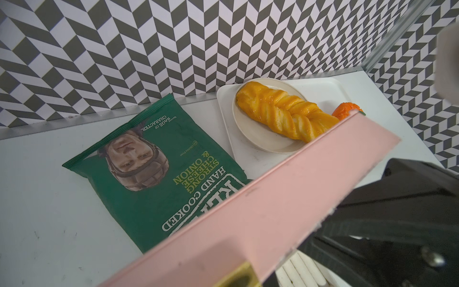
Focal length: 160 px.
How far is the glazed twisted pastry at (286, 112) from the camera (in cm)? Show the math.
Physical span ≈ 9.3 cm
Edges: (278, 133), (293, 95)
Span in pixels = √((293 − 278)² + (133 − 95)²) = 41 px
Depth = focal length × physical span / span in pixels = 160 × 9.3 / 41 = 36.3 cm
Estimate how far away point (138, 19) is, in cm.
22.9
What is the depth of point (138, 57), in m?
0.269
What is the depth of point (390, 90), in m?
0.563
